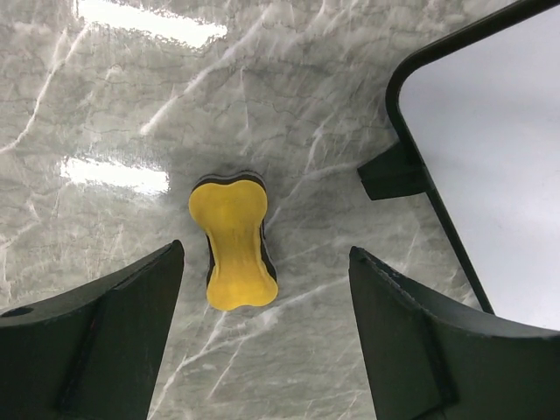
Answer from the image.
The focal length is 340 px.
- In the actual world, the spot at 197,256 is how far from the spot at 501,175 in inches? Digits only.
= 6.1
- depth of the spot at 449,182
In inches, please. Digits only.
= 6.3
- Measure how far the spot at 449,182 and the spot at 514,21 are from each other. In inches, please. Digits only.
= 2.7
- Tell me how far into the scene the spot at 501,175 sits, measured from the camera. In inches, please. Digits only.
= 5.7
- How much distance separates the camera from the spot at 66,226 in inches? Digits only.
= 6.9
